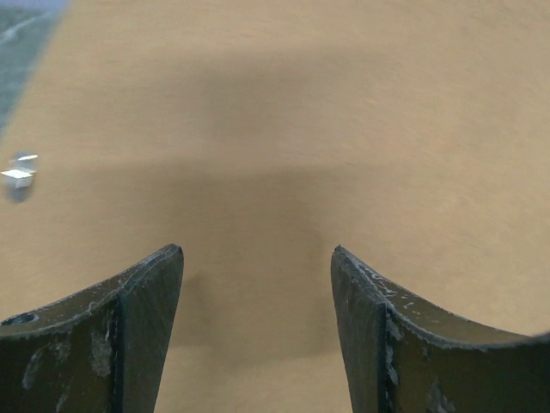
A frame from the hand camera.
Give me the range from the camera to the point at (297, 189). Its depth is about 0.174 m.
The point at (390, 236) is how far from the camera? Looks like 0.173 m.
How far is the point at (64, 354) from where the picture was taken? About 0.064 m.
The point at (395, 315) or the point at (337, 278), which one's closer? The point at (395, 315) sits closer.
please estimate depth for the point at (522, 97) Estimated at 0.177 m.
